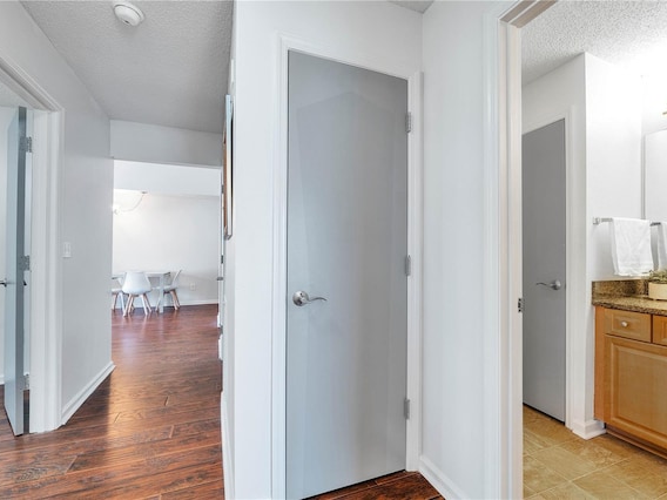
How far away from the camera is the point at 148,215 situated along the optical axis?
7057 millimetres

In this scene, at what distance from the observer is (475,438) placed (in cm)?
137

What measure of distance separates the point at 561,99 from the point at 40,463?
3.93m

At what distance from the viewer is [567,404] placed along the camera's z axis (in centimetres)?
210

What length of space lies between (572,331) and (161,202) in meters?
7.47

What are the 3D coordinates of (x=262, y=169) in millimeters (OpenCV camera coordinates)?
(-313, -359, 1471)

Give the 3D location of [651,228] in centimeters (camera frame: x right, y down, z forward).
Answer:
(222, -15, 217)

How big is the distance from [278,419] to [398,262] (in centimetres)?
94

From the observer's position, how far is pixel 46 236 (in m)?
2.25

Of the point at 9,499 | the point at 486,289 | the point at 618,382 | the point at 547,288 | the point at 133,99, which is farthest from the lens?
the point at 133,99

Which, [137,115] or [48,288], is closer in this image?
[48,288]

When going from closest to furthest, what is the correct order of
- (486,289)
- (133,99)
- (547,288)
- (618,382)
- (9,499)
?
(486,289)
(9,499)
(618,382)
(547,288)
(133,99)

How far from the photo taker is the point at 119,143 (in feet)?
11.1

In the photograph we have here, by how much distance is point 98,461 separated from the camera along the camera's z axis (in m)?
1.89

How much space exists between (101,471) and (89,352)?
1370 mm

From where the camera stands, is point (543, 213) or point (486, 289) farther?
point (543, 213)

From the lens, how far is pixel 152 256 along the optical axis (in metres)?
7.08

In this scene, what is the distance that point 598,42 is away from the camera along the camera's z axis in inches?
76.0

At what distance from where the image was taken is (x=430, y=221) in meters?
1.68

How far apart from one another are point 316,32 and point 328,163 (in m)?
0.62

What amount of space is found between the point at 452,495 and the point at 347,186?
1522 millimetres

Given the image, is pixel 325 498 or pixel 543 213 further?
pixel 543 213

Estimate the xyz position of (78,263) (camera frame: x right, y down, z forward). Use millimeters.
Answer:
(-2001, 106, 2666)
